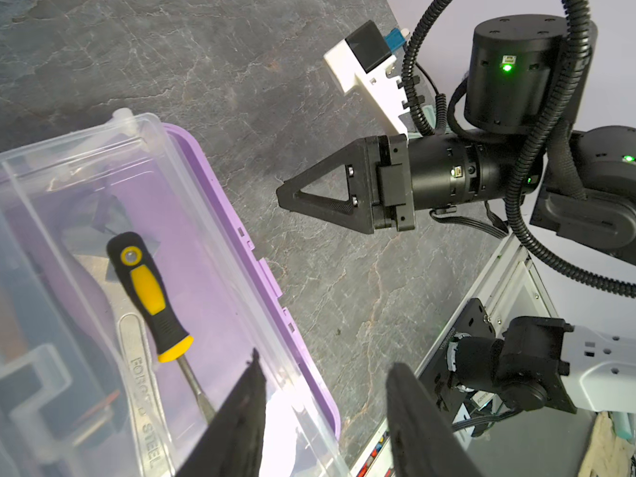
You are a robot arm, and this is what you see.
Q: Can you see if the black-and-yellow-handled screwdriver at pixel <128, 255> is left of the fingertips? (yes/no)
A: Yes
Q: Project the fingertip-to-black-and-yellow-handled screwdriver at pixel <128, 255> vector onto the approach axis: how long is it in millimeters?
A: 74 millimeters
